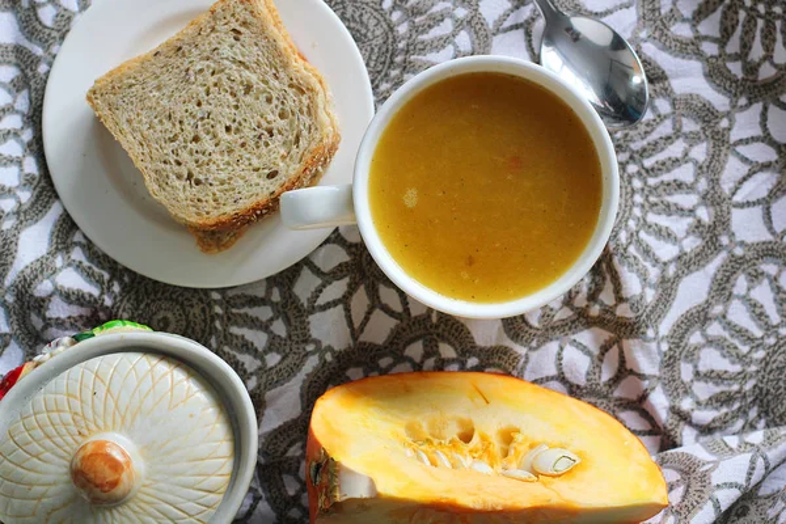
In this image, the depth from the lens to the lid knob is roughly 49 cm.
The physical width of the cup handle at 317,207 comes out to 2 cm.
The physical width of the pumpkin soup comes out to 10 cm.
